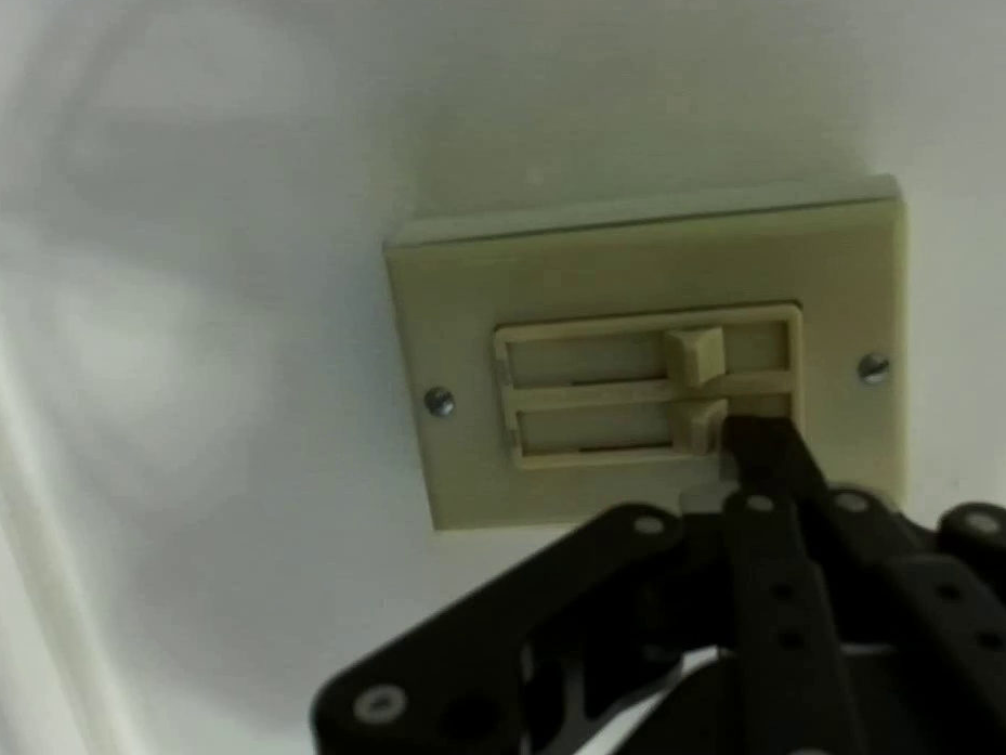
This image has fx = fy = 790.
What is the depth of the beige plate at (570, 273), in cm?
17.4
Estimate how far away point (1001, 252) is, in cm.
20.5
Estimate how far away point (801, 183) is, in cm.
19.5
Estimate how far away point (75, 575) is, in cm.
25.3
